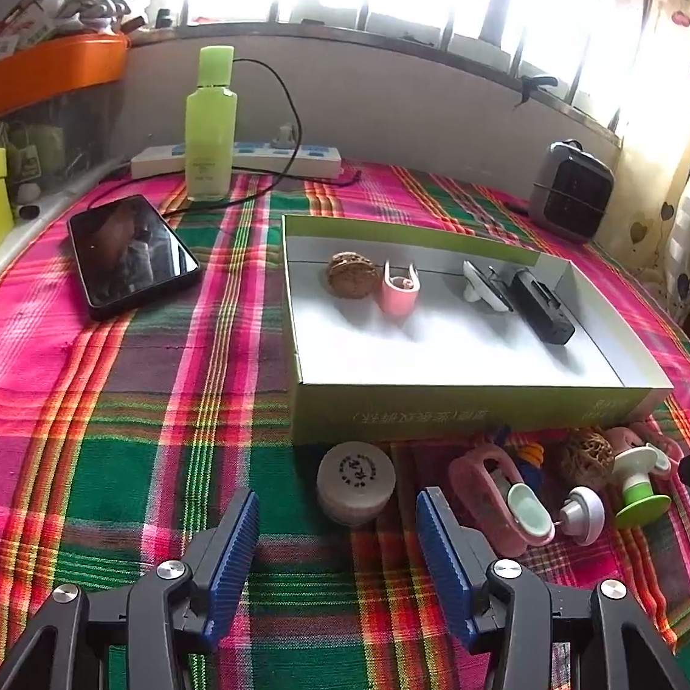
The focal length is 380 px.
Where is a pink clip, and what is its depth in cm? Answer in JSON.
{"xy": [399, 290], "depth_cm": 20.3}
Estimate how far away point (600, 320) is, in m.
0.235
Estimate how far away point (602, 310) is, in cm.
23.3
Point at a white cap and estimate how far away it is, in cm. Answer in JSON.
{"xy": [355, 475], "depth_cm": 12.7}
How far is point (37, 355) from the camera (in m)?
0.158
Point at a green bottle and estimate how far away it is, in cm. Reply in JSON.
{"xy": [210, 107], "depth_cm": 23.5}
